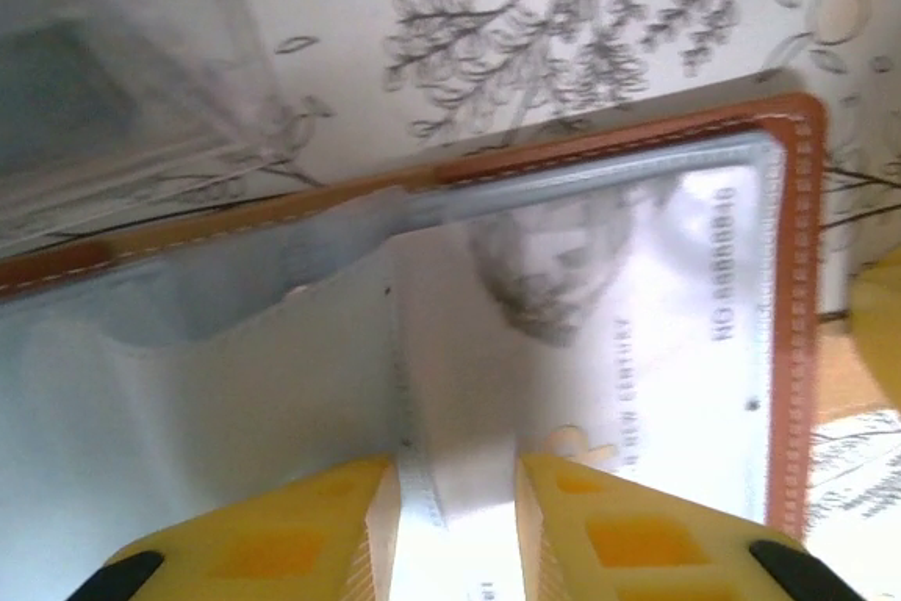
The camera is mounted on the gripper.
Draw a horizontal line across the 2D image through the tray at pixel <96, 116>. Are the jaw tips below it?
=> Yes.
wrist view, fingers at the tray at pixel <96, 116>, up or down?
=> In the camera picture, the vertical way to aim at the tray at pixel <96, 116> is up.
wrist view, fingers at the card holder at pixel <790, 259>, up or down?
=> In the camera picture, the vertical way to aim at the card holder at pixel <790, 259> is up.
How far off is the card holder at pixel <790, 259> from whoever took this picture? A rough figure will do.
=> From the look of it, the card holder at pixel <790, 259> is 0.10 metres from the camera.
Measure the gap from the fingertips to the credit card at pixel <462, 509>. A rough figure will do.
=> The distance from the fingertips to the credit card at pixel <462, 509> is 0.01 metres.
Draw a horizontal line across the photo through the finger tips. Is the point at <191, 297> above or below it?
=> The point at <191, 297> appears above the finger tips in the photo.
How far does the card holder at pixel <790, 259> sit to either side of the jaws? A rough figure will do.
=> The sideways correction needed to align the end effector with the card holder at pixel <790, 259> is 0.05 metres right.
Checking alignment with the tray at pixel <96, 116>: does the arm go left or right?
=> The tray at pixel <96, 116> lies to the gripper's left.
